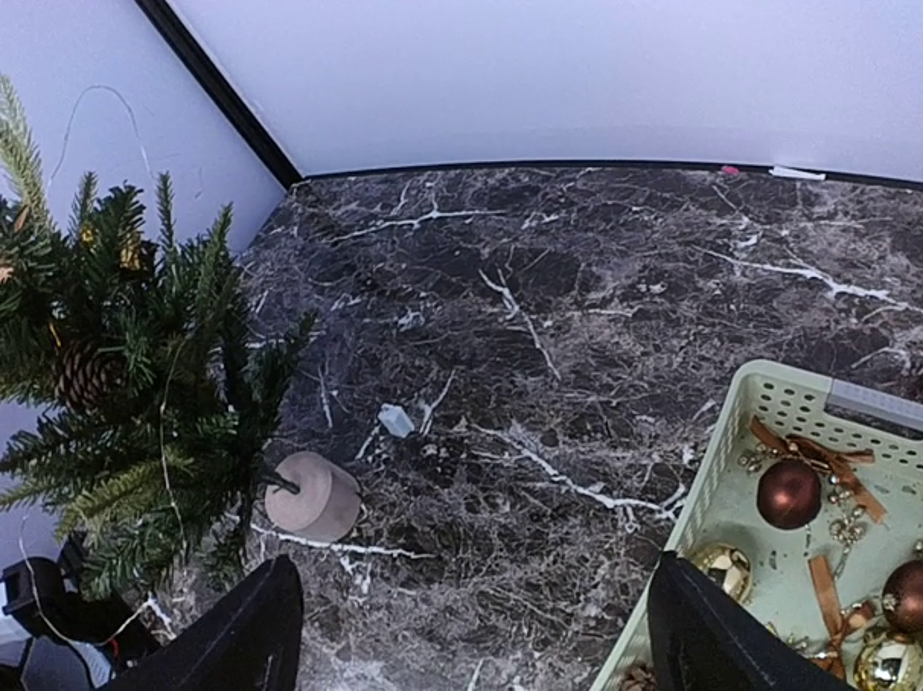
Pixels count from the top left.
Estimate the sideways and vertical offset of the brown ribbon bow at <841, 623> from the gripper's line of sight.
right by 24.6 centimeters / down by 20.0 centimeters

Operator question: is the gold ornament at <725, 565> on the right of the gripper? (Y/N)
Y

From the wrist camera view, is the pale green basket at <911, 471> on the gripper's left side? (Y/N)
N

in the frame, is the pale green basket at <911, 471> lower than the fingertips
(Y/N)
N

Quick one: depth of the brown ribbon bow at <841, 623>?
25.0 centimeters

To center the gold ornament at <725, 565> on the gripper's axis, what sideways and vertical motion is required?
right by 15.8 centimeters / down by 16.9 centimeters

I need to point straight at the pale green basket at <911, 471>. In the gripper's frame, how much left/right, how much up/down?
right by 31.4 centimeters / down by 12.4 centimeters

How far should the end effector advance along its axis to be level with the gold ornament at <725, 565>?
12.6 centimeters

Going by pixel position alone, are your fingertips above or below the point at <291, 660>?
above

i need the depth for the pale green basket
27.3 centimeters

